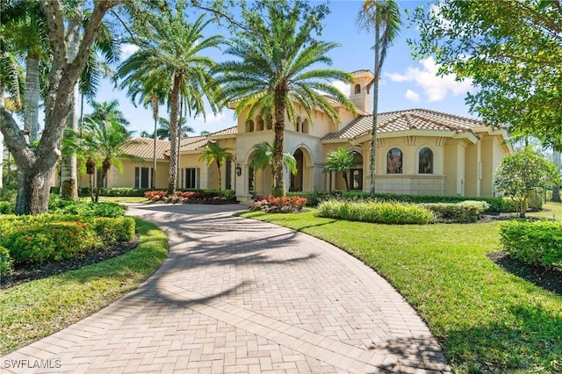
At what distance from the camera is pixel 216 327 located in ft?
14.3

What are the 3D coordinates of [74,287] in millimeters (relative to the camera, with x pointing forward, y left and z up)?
(5383, 3384, -1646)

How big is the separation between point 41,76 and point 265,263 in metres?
21.9

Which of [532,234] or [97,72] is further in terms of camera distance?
[97,72]

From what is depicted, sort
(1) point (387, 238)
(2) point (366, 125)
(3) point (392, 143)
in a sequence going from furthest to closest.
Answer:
(2) point (366, 125) > (3) point (392, 143) > (1) point (387, 238)

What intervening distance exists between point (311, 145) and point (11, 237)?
2162 cm

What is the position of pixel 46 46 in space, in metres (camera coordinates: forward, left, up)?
(15.68, 11.20, 6.72)

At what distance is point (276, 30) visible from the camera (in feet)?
41.3

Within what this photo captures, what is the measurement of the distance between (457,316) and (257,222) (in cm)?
1079

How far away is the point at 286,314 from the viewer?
4.79 meters

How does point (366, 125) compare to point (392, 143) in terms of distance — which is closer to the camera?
point (392, 143)

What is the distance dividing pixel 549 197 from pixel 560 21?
145ft

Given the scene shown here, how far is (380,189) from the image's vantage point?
2089 cm

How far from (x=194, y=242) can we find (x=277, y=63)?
37.8 ft

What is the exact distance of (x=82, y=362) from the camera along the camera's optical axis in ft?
11.5

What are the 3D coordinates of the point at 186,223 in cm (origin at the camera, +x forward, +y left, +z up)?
(1438, 413, -159)

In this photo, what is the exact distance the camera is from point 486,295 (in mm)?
5348

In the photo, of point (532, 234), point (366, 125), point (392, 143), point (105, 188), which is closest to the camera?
point (532, 234)

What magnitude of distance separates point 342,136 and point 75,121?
1816cm

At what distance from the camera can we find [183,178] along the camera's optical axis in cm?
3444

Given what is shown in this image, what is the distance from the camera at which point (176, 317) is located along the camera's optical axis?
4.66 metres

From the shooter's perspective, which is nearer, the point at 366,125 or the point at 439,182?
the point at 439,182

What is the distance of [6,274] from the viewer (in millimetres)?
5879
